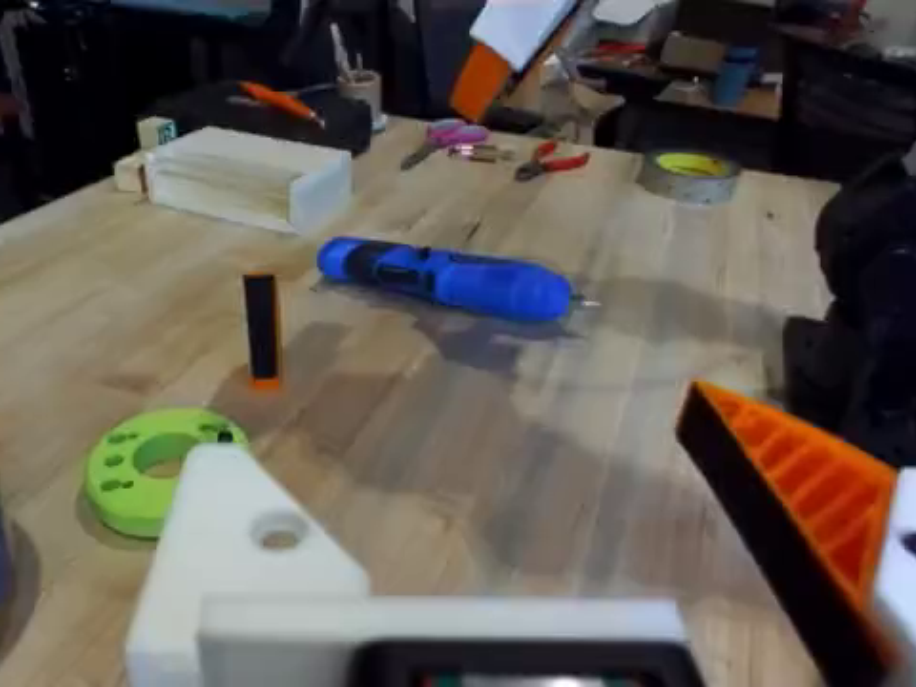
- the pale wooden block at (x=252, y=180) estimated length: 0.21 m.
